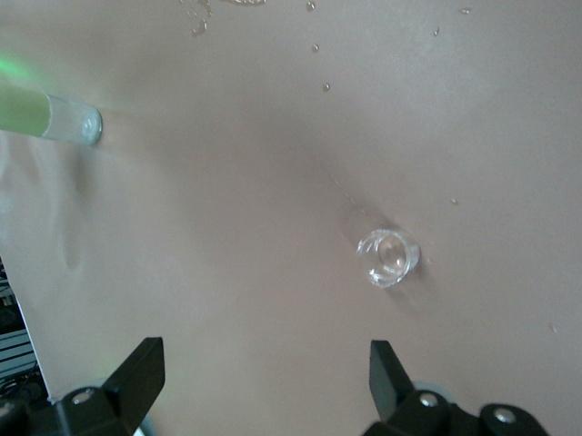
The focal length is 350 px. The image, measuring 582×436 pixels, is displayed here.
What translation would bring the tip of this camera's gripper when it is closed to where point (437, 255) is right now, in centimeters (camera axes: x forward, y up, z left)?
(17.7, 2.5, -15.1)

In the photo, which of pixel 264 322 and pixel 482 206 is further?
pixel 264 322

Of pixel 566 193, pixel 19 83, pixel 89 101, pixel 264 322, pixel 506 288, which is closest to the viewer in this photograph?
pixel 566 193

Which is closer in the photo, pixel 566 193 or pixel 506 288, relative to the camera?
pixel 566 193

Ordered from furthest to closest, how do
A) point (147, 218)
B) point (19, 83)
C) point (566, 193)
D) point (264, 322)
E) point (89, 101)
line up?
point (19, 83) → point (89, 101) → point (147, 218) → point (264, 322) → point (566, 193)

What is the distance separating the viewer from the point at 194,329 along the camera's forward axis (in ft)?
1.661

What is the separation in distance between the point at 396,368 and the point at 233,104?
1.374 feet

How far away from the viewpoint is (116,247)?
59.8 centimetres

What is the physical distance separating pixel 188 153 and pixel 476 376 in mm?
445

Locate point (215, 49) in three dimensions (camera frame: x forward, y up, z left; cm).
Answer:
(48.5, 23.6, 10.9)

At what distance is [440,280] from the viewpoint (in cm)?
34.0

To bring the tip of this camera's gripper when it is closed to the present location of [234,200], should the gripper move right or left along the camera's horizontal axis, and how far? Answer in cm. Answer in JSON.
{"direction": "left", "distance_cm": 6.8}

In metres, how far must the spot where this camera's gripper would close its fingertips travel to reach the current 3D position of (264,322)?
0.290

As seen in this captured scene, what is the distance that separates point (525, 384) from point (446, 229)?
0.491 ft

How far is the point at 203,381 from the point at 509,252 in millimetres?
422

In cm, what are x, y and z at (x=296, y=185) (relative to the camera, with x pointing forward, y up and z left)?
(42.1, 4.0, -0.3)

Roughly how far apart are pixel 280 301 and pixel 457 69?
314 millimetres

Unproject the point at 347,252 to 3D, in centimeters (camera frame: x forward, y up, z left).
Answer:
(38.8, -3.6, -6.0)

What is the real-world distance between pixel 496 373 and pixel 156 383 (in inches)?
11.98

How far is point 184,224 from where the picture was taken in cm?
51.6

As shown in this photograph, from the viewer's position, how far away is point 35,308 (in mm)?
740

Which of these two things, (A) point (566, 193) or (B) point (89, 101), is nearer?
(A) point (566, 193)

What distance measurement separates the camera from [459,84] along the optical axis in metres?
0.331

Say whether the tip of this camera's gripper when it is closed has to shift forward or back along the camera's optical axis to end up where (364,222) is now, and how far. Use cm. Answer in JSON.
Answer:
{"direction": "forward", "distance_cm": 21.5}

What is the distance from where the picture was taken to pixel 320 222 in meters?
0.404

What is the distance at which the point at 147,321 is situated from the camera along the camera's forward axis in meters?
0.557

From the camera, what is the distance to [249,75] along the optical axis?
455 mm
